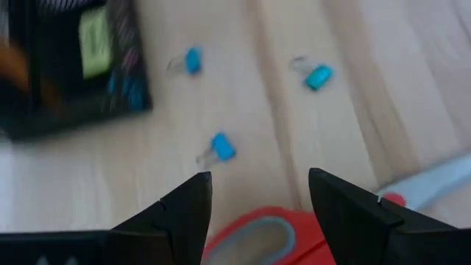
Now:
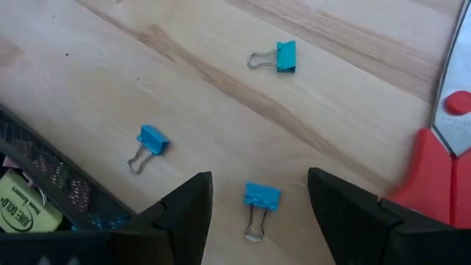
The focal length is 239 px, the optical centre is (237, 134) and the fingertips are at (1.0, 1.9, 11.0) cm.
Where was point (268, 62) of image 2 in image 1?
[305, 72]
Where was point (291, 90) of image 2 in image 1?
[301, 101]
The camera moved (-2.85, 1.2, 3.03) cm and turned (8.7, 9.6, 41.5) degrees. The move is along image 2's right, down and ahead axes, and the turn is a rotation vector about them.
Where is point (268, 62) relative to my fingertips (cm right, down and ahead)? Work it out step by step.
Match in image 1: (305, 72)
Lens distortion: small
Corrected for the turn = (305, 72) rotated by (-8.7, -9.6, -41.5) degrees = (223, 93)
Parallax in x = 223 - 268 = -45 px
Pixels from centre = 223 - 237 = -14 px
Depth = (focal length × move right - pixels from centre × move ahead) / parallax = (239 × (-2.85) - (-14) × 3.03) / (-45) = (-681.15 - (-42.42)) / (-45) = -638.73 / (-45) = 14.2 cm
Right of the camera = (x - centre x) × depth / focal length = (268 - 237) × 14.2 / 239 = 1.8 cm
Down from the camera = (y - centre y) × depth / focal length = (62 - 134) × 14.2 / 239 = -4.3 cm
From the fingertips = (right, down, depth) - fingertips = (1.8, -4.3, 14.2) - (1.0, 1.9, 11.0) = (0.8, -6.2, 3.2) cm
Would closing now pinch that exact spot? no
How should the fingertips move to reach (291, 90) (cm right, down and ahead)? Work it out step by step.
Match in image 1: (301, 101)
Lens distortion: small
Corrected for the turn = (301, 101) rotated by (-8.7, -9.6, -41.5) degrees = (238, 116)
Parallax in x = 238 - 291 = -53 px
Pixels from centre = 238 - 237 = 1 px
Depth = (focal length × move right - pixels from centre × move ahead) / parallax = (239 × (-2.85) - 1 × 3.03) / (-53) = (-681.15 - 3.03) / (-53) = -684.18 / (-53) = 12.9 cm
Right of the camera = (x - centre x) × depth / focal length = (291 - 237) × 12.9 / 239 = 2.9 cm
Down from the camera = (y - centre y) × depth / focal length = (90 - 134) × 12.9 / 239 = -2.4 cm
From the fingertips = (right, down, depth) - fingertips = (2.9, -2.4, 12.9) - (1.0, 1.9, 11.0) = (1.9, -4.3, 1.9) cm
Would closing now pinch that exact spot? no
